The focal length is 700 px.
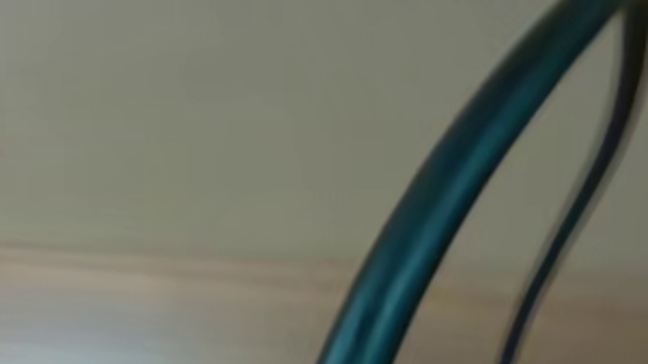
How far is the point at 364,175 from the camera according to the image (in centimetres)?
57.5

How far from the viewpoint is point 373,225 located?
24.54 inches

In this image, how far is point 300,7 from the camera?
18.07 inches

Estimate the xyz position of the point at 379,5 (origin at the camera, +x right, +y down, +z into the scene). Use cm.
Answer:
(3.4, -11.0, 44.7)

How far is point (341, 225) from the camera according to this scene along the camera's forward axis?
632 millimetres

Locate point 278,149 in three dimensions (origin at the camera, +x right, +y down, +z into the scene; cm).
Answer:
(-3.8, -2.6, 56.9)

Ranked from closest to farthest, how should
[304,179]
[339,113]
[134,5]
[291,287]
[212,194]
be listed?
[134,5]
[339,113]
[304,179]
[212,194]
[291,287]

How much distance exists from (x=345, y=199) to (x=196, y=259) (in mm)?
203

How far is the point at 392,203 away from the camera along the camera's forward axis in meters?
0.59

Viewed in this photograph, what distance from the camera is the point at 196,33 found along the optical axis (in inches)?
19.27

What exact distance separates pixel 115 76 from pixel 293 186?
17.3 centimetres

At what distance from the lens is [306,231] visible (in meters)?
0.65

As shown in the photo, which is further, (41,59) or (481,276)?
(481,276)

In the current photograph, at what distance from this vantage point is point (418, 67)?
481 millimetres

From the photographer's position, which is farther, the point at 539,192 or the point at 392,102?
the point at 539,192

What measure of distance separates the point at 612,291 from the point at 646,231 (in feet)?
0.27

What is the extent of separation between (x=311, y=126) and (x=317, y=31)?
0.297 ft

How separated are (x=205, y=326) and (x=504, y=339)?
0.911ft

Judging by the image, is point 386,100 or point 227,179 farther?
point 227,179

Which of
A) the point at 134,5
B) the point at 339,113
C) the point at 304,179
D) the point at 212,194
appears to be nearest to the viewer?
the point at 134,5

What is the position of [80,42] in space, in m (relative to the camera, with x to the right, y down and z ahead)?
(-0.181, -0.104, 0.514)

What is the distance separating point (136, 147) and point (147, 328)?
0.19 metres

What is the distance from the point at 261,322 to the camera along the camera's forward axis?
2.162 feet
